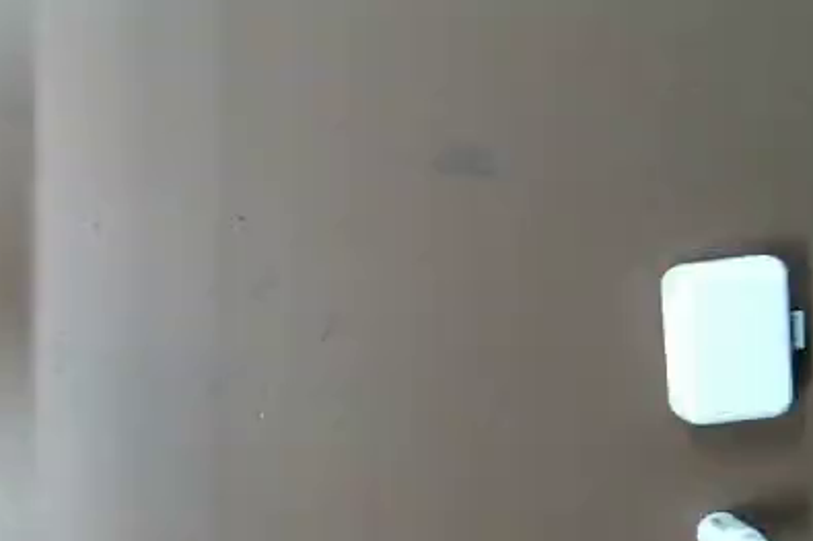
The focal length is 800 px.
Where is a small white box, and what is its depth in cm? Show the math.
Location: (731, 326)
Endpoints: (727, 259), (739, 419)
Apparent size = sqrt((739 - 727)^2 + (419 - 259)^2) = 160 px
True size: about 10.5 cm
Depth = focal length * true size / apparent size = 800 * 10.5 / 160 = 52.5 cm
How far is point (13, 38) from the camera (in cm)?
54.5
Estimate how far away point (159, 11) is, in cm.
53.8
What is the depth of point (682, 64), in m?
0.527
